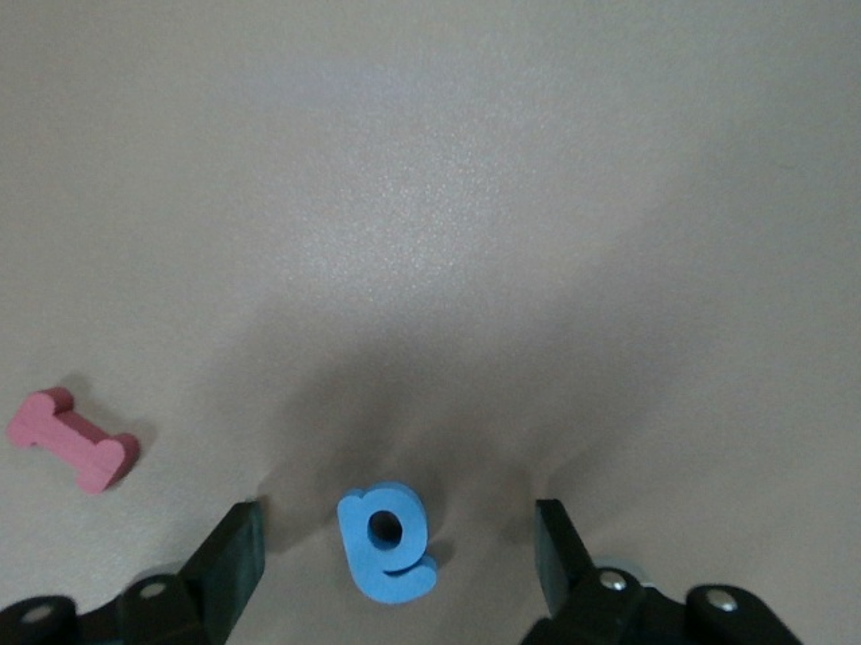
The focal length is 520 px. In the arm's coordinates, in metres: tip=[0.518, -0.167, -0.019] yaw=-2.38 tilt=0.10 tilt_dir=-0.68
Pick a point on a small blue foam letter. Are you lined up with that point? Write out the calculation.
Small blue foam letter: pixel (385, 543)
Spot straight below the gripper: (399, 513)
Gap right in the image: about -0.003 m
Gap up in the image: about -0.004 m
Image right, in the arm's axes = (cos(yaw), sin(yaw)) = (cos(-2.38), sin(-2.38)) = (-0.724, -0.690)
Image up, in the arm's axes = (-sin(yaw), cos(yaw)) = (0.690, -0.724)
Move = gap right * image right + gap up * image up = -0.003 * (-0.724, -0.690) + (-0.004) * (0.690, -0.724) = (-0.001, 0.005) m
Target = tip + move = (0.518, -0.167) + (-0.001, 0.005) = (0.517, -0.162) m
Length of the move = sqrt((-0.001)^2 + 0.005^2) = 0.005 m
Lined up (within 0.02 m)? 0.005 < 0.02, so yes
